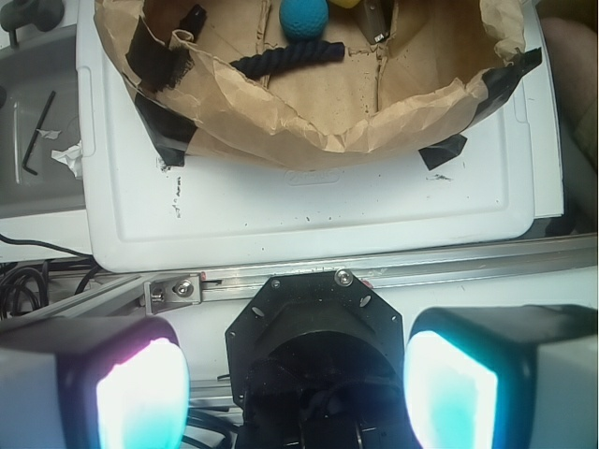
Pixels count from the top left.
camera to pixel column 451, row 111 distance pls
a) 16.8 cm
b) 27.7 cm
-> a)
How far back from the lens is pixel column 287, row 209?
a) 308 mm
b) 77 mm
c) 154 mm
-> a)
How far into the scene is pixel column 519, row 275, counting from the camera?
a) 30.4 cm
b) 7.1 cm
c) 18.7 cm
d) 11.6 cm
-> a)
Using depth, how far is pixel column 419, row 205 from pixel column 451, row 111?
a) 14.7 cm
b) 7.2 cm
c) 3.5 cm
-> a)
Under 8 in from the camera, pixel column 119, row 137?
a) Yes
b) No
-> b)
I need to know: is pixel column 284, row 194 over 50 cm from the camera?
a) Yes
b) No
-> b)
